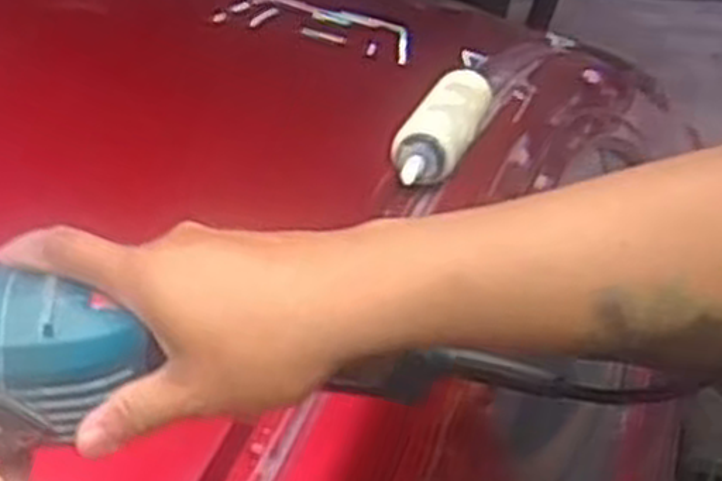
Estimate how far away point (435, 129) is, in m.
0.928
